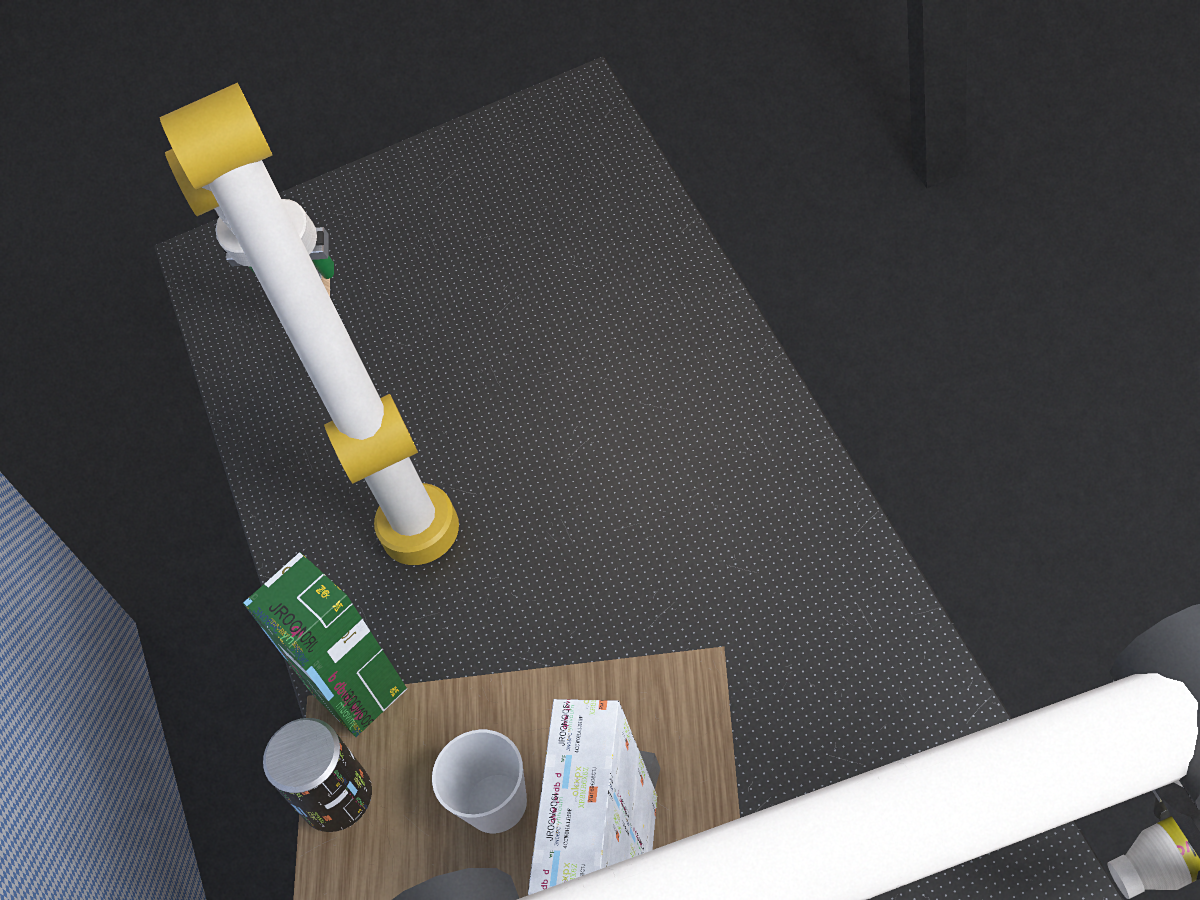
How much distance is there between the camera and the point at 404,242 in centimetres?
199.0

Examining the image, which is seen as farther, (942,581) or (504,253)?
(942,581)

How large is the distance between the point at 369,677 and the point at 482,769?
0.466 ft

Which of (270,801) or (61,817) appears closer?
(61,817)

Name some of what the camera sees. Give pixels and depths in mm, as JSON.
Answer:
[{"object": "bottle", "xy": [1156, 861], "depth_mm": 1214}, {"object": "can", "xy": [317, 774], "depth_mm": 1490}]

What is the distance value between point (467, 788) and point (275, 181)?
1886 millimetres

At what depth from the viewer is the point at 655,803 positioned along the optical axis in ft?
5.00

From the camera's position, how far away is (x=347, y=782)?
1.53 meters

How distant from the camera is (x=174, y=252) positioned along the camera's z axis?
80.79 inches

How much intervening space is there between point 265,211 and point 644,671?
578 millimetres

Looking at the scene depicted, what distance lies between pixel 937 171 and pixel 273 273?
1.68 m

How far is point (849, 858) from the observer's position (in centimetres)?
90.9

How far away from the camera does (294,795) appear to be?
1495 mm

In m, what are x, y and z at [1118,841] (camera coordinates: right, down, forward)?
(0.694, 0.524, 2.178)

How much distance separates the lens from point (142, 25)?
11.518 ft

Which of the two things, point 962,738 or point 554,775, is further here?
point 554,775

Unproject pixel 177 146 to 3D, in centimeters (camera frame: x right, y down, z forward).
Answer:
(-34.6, -24.9, 133.4)

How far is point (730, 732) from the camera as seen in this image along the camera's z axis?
61.35 inches
